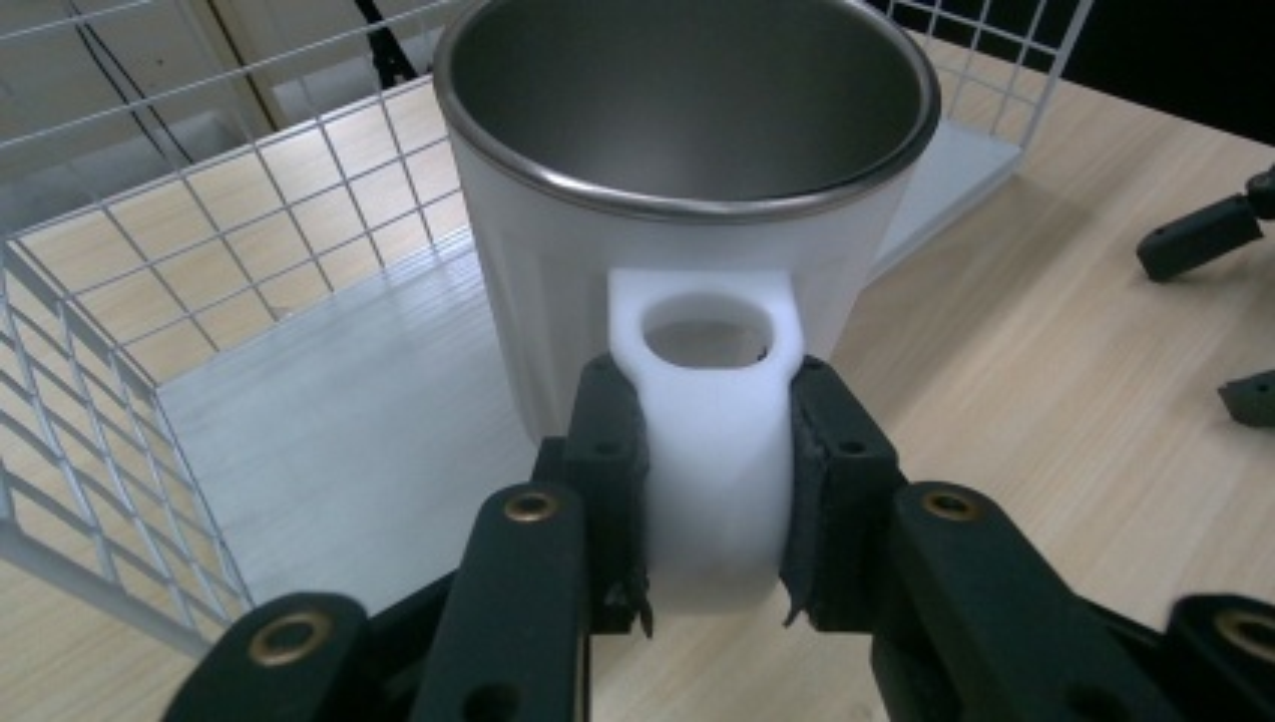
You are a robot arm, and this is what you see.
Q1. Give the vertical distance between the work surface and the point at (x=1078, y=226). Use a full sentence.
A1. Relative to the work surface, the height of the point at (x=1078, y=226) is 0 millimetres.

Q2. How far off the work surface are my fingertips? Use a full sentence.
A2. To bring its tips level with the work surface, the hand must descend 115 millimetres.

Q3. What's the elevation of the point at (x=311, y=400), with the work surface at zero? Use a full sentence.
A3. Relative to the work surface, the height of the point at (x=311, y=400) is 15 millimetres.

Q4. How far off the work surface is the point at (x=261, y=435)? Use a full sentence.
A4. Relative to the work surface, the height of the point at (x=261, y=435) is 15 millimetres.

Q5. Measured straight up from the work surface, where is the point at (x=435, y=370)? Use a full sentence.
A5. The point at (x=435, y=370) is 15 millimetres above the work surface.

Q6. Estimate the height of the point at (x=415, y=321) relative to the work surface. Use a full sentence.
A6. Measured up from the work surface, the point at (x=415, y=321) is at 15 millimetres.

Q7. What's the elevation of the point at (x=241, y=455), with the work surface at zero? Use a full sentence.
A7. Measured up from the work surface, the point at (x=241, y=455) is at 15 millimetres.

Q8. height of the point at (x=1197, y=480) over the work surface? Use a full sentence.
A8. The point at (x=1197, y=480) is 0 millimetres above the work surface.

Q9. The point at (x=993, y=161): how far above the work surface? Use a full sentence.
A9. The point at (x=993, y=161) is 16 millimetres above the work surface.

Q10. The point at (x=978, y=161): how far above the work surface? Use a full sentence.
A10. The point at (x=978, y=161) is 16 millimetres above the work surface.

